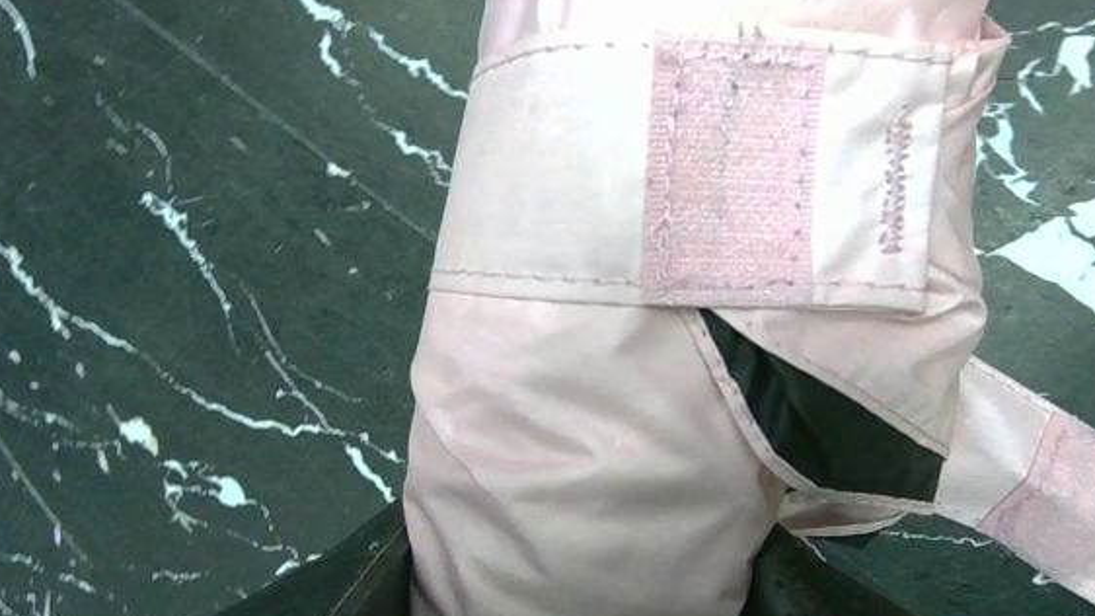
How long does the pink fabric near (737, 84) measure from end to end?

28mm

